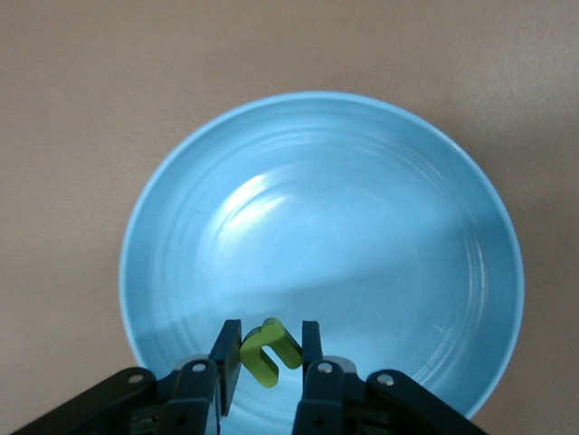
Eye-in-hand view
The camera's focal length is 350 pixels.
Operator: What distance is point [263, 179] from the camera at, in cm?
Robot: 18.8 cm
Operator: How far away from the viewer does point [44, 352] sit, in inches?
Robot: 8.7 in
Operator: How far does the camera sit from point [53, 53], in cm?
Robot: 19.3 cm
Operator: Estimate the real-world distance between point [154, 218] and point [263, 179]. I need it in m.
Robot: 0.061 m
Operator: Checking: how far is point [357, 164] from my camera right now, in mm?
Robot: 182 mm
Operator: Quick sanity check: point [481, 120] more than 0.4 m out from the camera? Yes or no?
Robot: no
